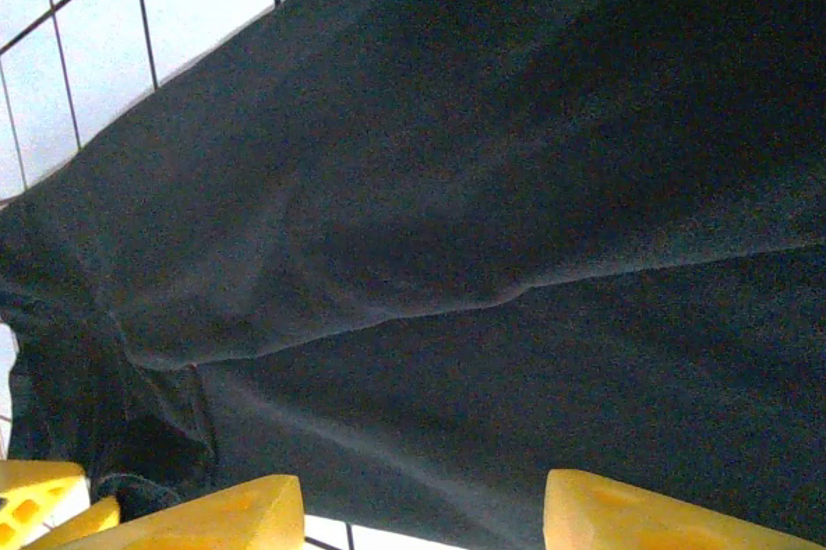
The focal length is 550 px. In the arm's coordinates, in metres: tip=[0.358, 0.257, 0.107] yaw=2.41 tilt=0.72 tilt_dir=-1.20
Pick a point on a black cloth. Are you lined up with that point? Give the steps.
Black cloth: at (477, 225)
Spot straight below the gripper: (604, 374)
Offset right in the picture ≈ -0.041 m
Offset up in the picture ≈ 0.043 m
Picture right, in the arm's axes = (cos(yaw), sin(yaw)) = (cos(2.41), sin(2.41)) = (-0.744, 0.668)
Picture up, in the arm's axes = (-sin(yaw), cos(yaw)) = (-0.668, -0.744)
Move = offset right × picture right + offset up × picture up = -0.041 × (-0.744, 0.668) + 0.043 × (-0.668, -0.744) = (0.002, -0.059) m
Goal = tip + move = (0.358, 0.257) + (0.002, -0.059) = (0.360, 0.198) m
Length of the move = √(0.002² + (-0.059)²) = 0.059 m
Lined up (within 0.02 m)? 0.059 ≥ 0.02, so no
